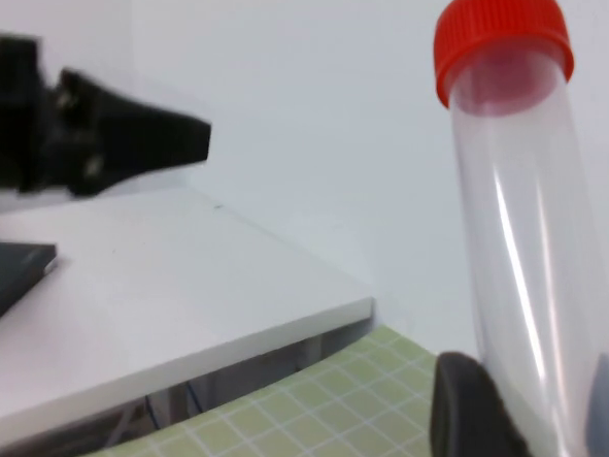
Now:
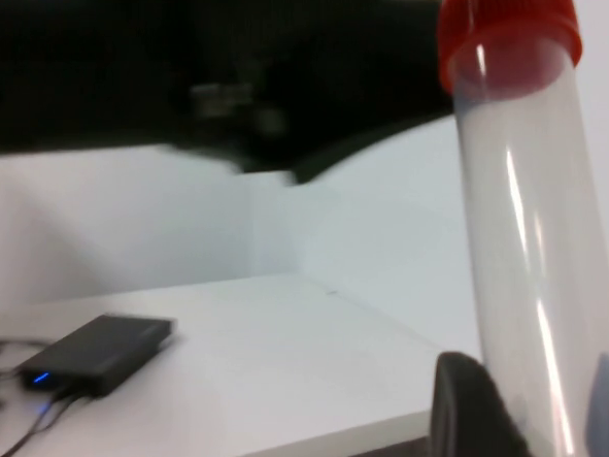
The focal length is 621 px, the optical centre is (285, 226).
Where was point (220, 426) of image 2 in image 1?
[106, 348]
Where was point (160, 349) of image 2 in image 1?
[43, 274]
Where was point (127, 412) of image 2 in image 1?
[13, 340]
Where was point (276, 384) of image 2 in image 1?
[162, 303]
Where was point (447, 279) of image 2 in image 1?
[320, 195]
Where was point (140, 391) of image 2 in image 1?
[26, 319]
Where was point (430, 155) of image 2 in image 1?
[302, 77]
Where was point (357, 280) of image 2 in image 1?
[240, 195]
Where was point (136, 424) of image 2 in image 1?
[23, 352]
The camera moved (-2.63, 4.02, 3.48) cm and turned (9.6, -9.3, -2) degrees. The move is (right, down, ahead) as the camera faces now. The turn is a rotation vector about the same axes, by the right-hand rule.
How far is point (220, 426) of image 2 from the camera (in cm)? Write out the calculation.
Match in image 1: (106, 348)
Lens distortion: small
With the camera's turn undone = (106, 348) rotated by (-9.6, 9.3, 2) degrees = (200, 450)
Shift in y = 450 - 426 = 24 px
Pixels from centre = 450 - 226 = 224 px
Depth = (focal length · move down - pixels from centre · move ahead) / shift = (621 · 4.02 - 224 · 3.48) / 24 = (2496.42 - 779.52) / 24 = 1716.9 / 24 = 71.5 cm
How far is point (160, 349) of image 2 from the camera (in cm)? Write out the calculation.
Match in image 1: (43, 274)
Lens distortion: small
With the camera's turn undone = (43, 274) rotated by (-9.6, 9.3, 2) degrees = (145, 370)
Shift in y = 370 - 349 = 21 px
Pixels from centre = 370 - 226 = 144 px
Depth = (focal length · move down - pixels from centre · move ahead) / shift = (621 · 4.02 - 144 · 3.48) / 21 = (2496.42 - 501.12) / 21 = 1995.3 / 21 = 95.0 cm
